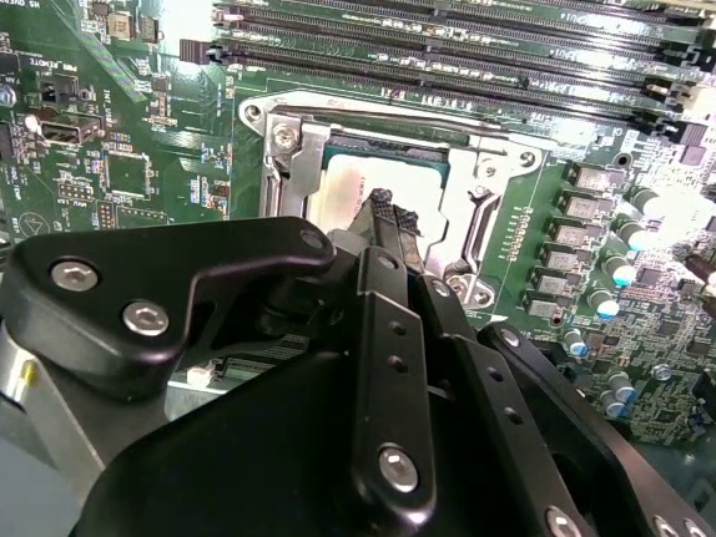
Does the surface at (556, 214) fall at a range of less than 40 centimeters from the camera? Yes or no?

Yes.

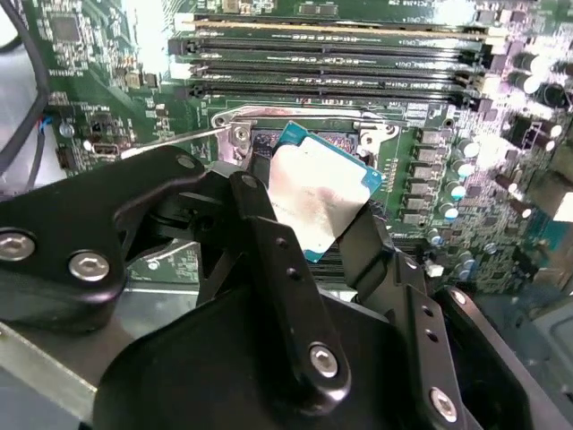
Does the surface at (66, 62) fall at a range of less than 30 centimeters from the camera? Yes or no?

Yes.

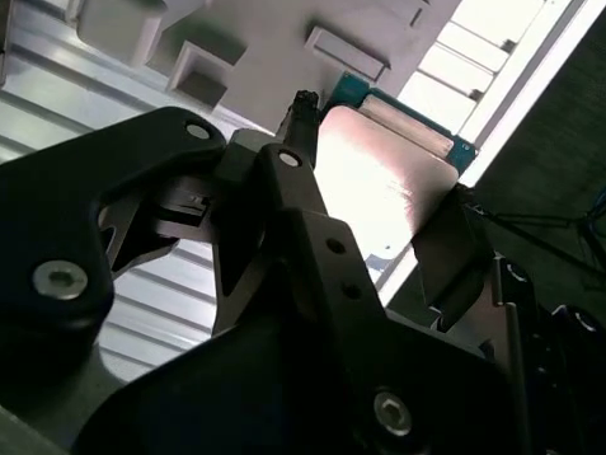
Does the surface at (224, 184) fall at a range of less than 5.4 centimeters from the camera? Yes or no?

No.

